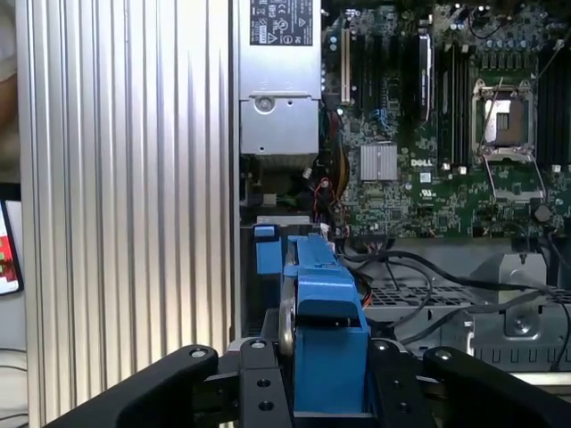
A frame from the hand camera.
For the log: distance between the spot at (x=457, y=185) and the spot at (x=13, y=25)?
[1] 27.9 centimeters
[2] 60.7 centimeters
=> 2
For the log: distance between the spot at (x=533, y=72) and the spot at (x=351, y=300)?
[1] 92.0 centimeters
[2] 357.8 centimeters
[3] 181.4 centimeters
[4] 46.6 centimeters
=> 4
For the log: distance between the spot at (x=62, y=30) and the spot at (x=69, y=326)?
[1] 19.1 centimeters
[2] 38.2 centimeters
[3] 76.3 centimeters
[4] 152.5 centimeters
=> 2
